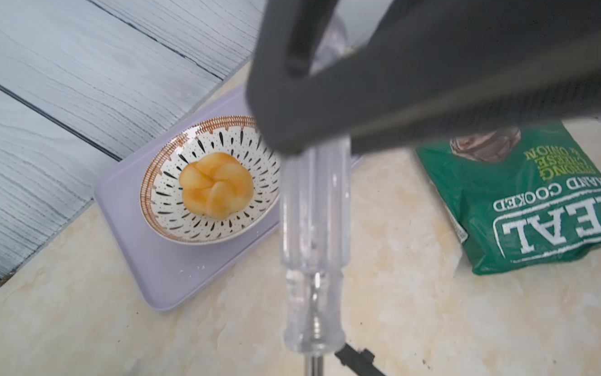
At what distance from the camera does pixel x=143, y=269 appear? Answer: approximately 364 mm
is pixel x=537, y=366 behind pixel x=176, y=95 depth-wise
True or false? Answer: false
Pixel x=117, y=165 is how far from the camera? Answer: approximately 466 mm
For my depth test, please say which of pixel x=514, y=324 and pixel x=191, y=84 is the farther object. Answer: pixel x=191, y=84
Roughly how far is pixel x=191, y=84 from pixel x=537, y=366 in the actual scene? Answer: approximately 593 mm
If I'm looking through this camera, how far away is pixel x=197, y=365? Answer: approximately 295 mm
